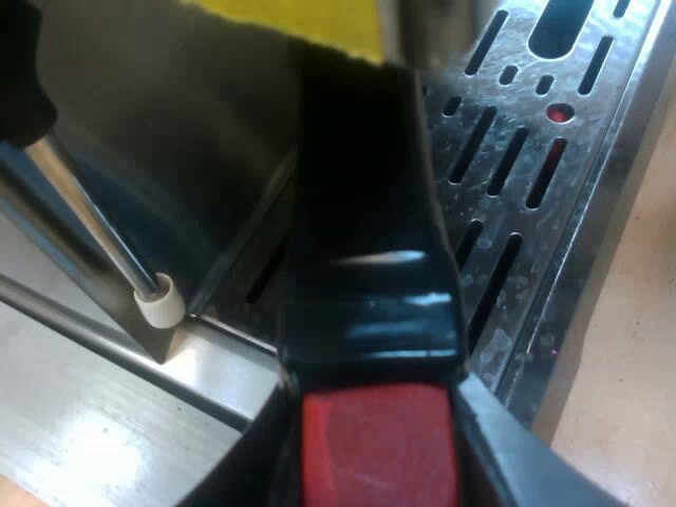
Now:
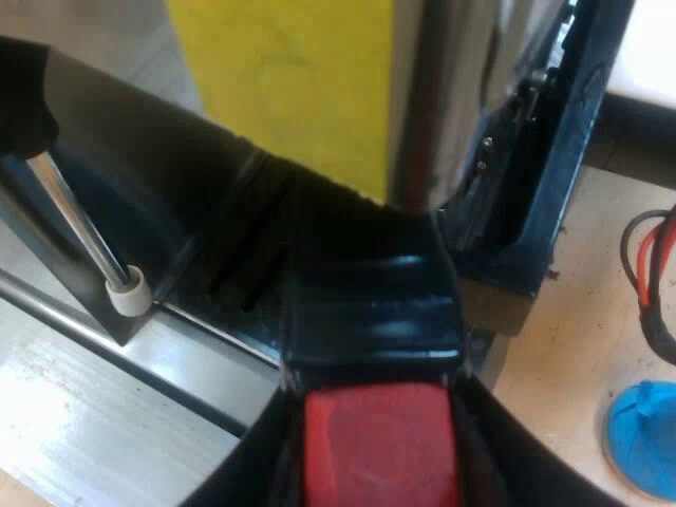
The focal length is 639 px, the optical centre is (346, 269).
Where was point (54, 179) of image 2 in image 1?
[60, 171]
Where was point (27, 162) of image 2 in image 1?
[26, 150]
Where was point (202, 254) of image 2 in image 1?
[239, 262]
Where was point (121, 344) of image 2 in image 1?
[161, 362]
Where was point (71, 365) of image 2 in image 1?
[109, 388]
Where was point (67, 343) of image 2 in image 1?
[105, 365]
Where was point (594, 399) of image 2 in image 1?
out of view
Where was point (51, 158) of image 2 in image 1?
[52, 146]
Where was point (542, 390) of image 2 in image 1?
[626, 391]
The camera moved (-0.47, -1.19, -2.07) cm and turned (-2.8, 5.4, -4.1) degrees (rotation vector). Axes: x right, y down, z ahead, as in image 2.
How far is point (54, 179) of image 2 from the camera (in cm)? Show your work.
In image 1: (60, 171)
Lens distortion: small
Corrected for the turn = (60, 171) rotated by (2.8, -5.4, 4.1) degrees = (-9, 109)
Shift in y = 109 - 179 = -70 px
Pixels from centre = 109 - 269 = -160 px
Depth = (focal length * move down - pixels from centre * move ahead) / shift = (639 * (-1.19) - (-160) * (-2.07)) / (-70) = (-760.41 - 331.2) / (-70) = -1091.61 / (-70) = 15.6 cm
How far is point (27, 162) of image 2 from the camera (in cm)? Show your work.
In image 1: (26, 150)
Lens distortion: small
Corrected for the turn = (26, 150) rotated by (2.8, -5.4, 4.1) degrees = (-46, 84)
Shift in y = 84 - 162 = -78 px
Pixels from centre = 84 - 269 = -185 px
Depth = (focal length * move down - pixels from centre * move ahead) / shift = (639 * (-1.19) - (-185) * (-2.07)) / (-78) = (-760.41 - 382.95) / (-78) = -1143.36 / (-78) = 14.7 cm
